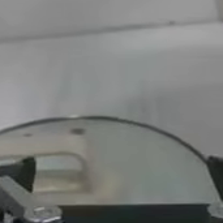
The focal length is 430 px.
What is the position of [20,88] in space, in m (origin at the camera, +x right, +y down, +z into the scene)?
(-0.118, -0.031, 0.551)

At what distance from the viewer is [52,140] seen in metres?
0.307

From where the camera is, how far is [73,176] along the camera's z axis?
1.048 feet

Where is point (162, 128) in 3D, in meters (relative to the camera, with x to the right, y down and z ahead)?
(0.050, 0.016, 0.432)

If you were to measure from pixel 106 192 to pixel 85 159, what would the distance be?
3.2 cm

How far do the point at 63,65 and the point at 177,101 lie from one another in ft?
0.628

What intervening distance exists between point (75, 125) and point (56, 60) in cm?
19.9

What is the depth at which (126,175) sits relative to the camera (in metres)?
0.369

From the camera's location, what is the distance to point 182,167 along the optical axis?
368 millimetres

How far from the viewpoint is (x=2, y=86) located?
0.562 meters

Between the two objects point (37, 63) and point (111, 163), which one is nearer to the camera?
point (111, 163)

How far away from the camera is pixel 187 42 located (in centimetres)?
62.2

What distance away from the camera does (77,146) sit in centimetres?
30.3

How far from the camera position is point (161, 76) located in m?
0.533

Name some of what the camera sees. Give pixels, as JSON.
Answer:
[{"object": "glass lid", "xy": [72, 162]}]

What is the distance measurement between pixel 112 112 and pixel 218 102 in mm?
114

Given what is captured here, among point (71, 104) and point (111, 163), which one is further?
point (71, 104)
